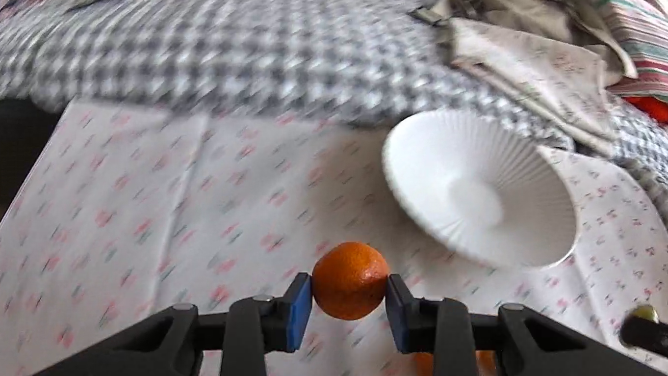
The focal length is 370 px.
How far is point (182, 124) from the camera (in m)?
0.364
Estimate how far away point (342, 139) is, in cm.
39.1
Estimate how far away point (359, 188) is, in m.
0.350
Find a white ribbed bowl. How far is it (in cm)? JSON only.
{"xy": [480, 189], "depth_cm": 38.4}
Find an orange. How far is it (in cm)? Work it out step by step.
Position in the image: (350, 281)
Edge pixels: (340, 319), (357, 241)
Size in pixels = sqrt((357 - 340)^2 + (319 - 241)^2) = 80 px
Real size ≈ 3.2 cm
Depth = focal length * real size / size in pixels = 370 * 3.2 / 80 = 14.8 cm
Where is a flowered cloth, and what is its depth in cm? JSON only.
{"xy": [157, 184], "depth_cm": 30.6}
